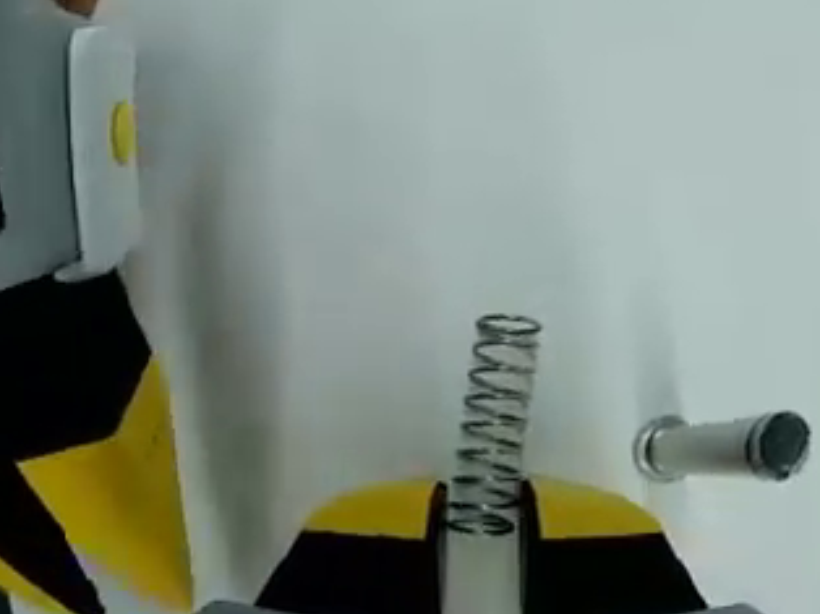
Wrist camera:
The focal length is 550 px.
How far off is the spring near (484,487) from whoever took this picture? 5 inches
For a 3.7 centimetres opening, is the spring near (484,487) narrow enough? yes
